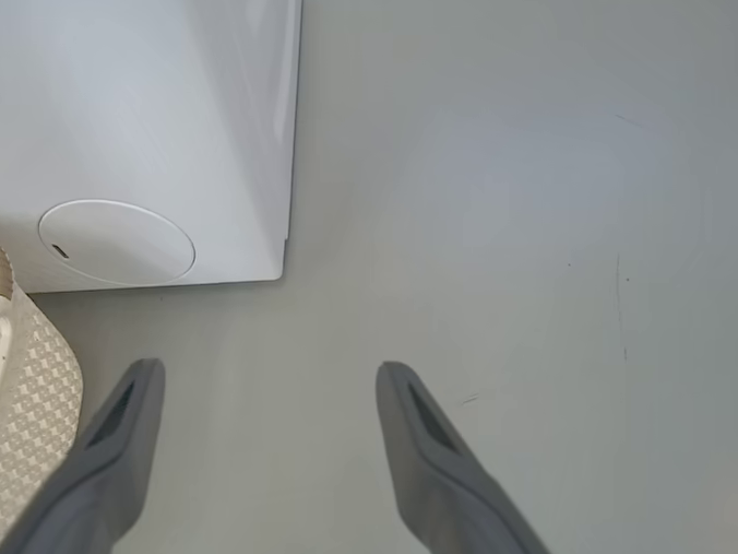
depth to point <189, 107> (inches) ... 9.5
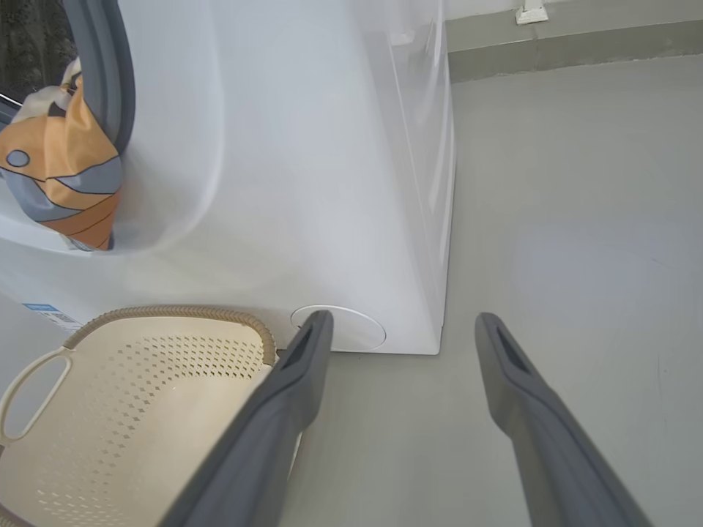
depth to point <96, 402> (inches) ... 18.0
